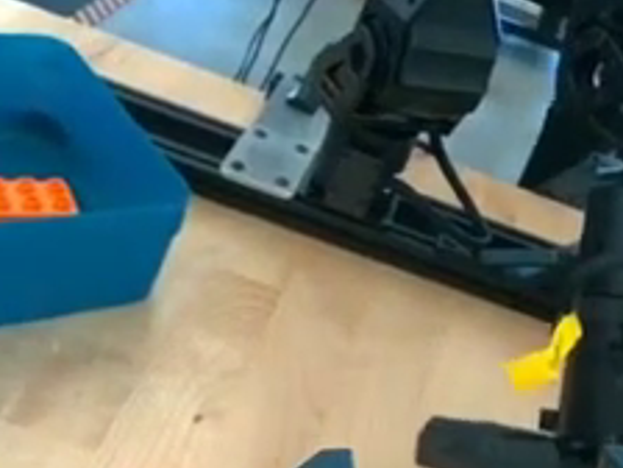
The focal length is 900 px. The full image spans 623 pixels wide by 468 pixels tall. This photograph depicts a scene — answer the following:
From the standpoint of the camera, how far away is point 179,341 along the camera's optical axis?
48.1 centimetres

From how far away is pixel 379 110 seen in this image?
561 mm

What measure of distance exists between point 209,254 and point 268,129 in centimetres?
13.1

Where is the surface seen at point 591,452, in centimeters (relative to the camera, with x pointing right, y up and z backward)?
(10.9, -8.5, -33.5)

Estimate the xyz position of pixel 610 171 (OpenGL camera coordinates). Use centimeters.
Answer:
(12.6, 2.6, -37.5)

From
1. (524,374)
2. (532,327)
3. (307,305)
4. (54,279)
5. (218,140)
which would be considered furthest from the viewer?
(218,140)

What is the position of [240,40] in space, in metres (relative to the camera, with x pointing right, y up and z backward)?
(-0.215, 0.603, -2.981)

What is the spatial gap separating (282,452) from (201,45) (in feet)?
8.327

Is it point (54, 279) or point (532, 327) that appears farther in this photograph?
point (532, 327)

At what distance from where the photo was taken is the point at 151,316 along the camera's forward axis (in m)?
0.492

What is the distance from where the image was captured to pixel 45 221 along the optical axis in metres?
0.427

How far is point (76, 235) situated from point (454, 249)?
257mm

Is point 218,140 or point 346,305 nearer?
point 346,305

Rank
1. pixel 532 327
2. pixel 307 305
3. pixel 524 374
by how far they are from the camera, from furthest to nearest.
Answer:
pixel 532 327, pixel 307 305, pixel 524 374

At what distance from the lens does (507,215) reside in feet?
2.243

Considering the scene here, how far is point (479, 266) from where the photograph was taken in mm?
590

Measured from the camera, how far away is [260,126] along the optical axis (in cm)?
64.9

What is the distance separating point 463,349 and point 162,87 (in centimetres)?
32.0

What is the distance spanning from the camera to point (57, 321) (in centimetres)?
46.9

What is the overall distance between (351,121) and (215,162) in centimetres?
9.6

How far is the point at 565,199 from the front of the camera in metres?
0.773

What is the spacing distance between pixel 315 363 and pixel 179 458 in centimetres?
10.7

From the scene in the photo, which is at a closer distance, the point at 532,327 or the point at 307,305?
the point at 307,305
